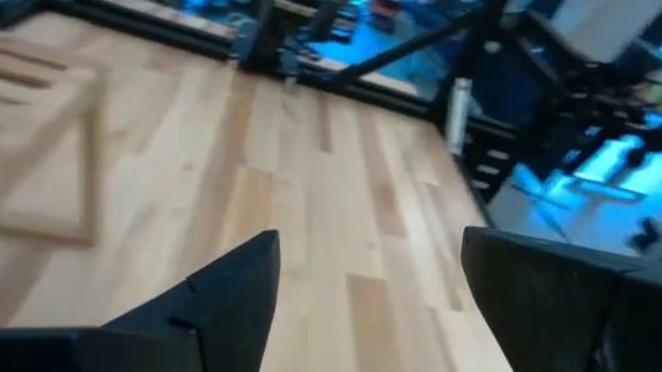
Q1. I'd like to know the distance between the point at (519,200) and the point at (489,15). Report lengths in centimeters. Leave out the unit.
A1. 252.3

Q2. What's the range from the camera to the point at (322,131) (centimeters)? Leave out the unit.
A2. 65.8

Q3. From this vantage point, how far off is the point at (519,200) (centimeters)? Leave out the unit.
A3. 295.7

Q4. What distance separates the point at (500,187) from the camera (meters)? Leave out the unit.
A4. 0.977

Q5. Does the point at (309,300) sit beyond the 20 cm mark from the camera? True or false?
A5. true

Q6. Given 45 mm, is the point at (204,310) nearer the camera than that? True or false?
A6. false

